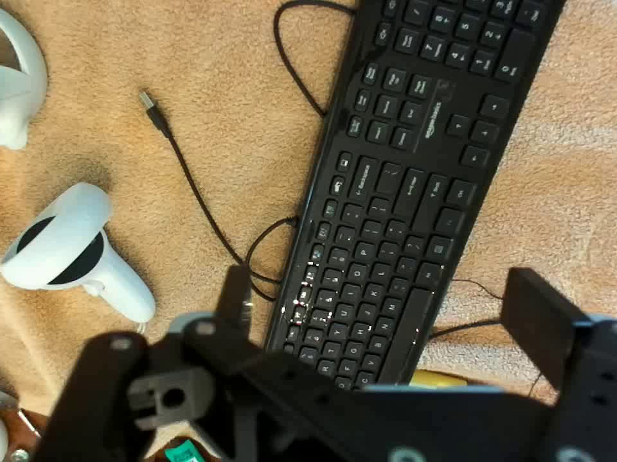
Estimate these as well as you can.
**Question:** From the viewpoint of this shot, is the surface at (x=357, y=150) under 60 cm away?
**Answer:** Yep

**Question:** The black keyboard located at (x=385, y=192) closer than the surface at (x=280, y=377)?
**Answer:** Nope

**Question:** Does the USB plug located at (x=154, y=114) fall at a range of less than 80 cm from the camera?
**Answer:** Yep

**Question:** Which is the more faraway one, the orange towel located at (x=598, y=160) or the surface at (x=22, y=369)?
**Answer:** surface at (x=22, y=369)

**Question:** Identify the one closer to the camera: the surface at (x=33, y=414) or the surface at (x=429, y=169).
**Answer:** surface at (x=429, y=169)

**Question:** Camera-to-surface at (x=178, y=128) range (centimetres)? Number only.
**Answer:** 36.4

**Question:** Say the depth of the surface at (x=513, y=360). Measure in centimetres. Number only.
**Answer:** 44.9

